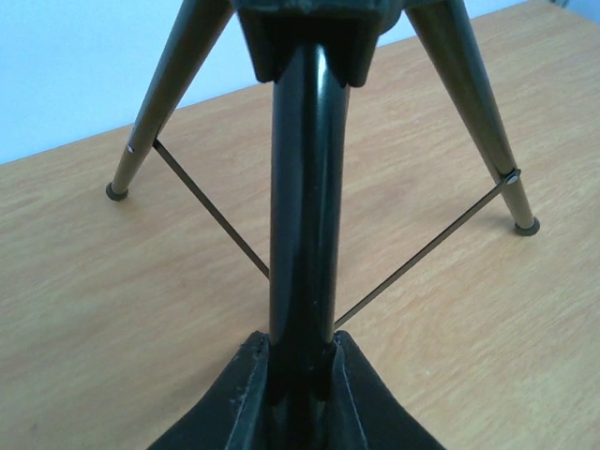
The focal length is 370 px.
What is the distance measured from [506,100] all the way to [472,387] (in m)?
0.35

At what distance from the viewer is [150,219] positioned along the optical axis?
33.1cm

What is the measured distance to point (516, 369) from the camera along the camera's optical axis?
255 mm

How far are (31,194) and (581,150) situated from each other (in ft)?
1.84

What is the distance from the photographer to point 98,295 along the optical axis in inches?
11.31

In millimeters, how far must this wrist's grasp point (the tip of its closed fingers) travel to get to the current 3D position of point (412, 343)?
198

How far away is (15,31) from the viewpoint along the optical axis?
0.996 feet

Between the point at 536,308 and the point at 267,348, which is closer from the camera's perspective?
the point at 267,348

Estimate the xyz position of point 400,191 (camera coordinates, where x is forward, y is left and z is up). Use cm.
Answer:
(35.3, -10.0, 2.9)

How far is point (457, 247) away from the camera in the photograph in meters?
0.32

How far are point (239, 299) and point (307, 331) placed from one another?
226mm

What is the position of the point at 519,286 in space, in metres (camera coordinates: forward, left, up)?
(0.293, -0.180, -0.052)

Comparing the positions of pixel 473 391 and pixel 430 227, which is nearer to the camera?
pixel 473 391

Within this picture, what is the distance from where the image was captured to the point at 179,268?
30.2cm

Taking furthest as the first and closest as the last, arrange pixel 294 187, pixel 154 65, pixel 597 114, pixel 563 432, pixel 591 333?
1. pixel 597 114
2. pixel 154 65
3. pixel 591 333
4. pixel 563 432
5. pixel 294 187

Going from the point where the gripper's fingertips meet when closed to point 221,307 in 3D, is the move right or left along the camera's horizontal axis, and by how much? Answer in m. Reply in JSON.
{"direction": "left", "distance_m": 0.059}

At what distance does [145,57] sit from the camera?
36.9cm

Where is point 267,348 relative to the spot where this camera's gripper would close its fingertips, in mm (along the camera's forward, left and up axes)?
(-16, 7, 7)

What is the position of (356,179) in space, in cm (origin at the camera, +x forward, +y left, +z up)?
(36.2, -5.9, 4.2)

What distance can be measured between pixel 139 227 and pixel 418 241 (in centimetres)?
24.7

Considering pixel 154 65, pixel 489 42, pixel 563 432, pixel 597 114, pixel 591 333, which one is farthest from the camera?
pixel 489 42

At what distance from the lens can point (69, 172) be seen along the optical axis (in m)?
0.36

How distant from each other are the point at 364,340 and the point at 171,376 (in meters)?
0.14

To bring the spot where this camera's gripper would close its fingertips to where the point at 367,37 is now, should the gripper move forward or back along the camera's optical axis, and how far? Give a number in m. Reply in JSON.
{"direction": "back", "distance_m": 0.038}

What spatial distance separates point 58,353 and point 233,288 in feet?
0.43

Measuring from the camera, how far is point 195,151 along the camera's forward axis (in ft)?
1.26

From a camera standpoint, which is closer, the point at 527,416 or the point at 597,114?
the point at 527,416
